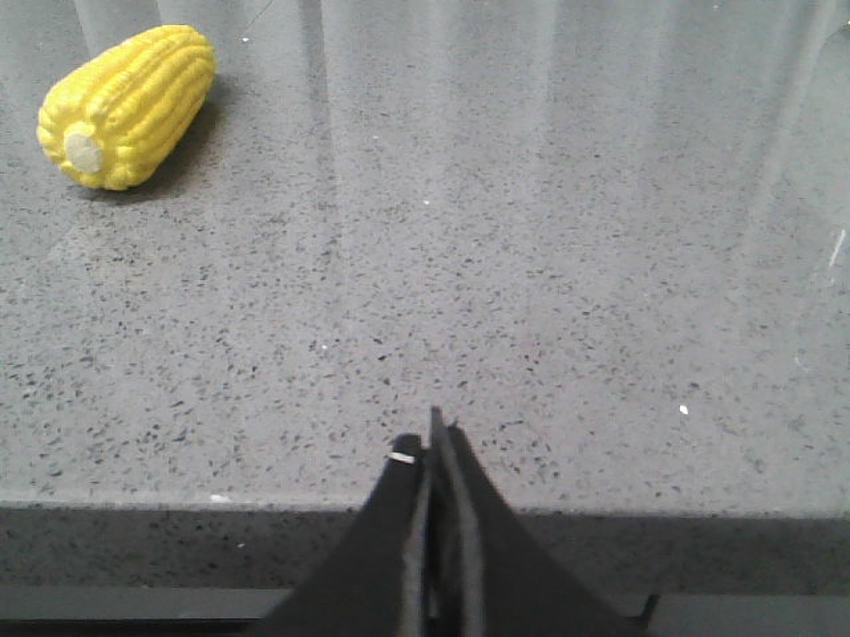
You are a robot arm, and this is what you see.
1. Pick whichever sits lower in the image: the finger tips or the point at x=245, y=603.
the point at x=245, y=603
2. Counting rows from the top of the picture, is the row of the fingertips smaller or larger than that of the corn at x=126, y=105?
larger
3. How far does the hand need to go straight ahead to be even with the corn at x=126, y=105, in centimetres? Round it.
19 cm
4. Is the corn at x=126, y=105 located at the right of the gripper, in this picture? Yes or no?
no
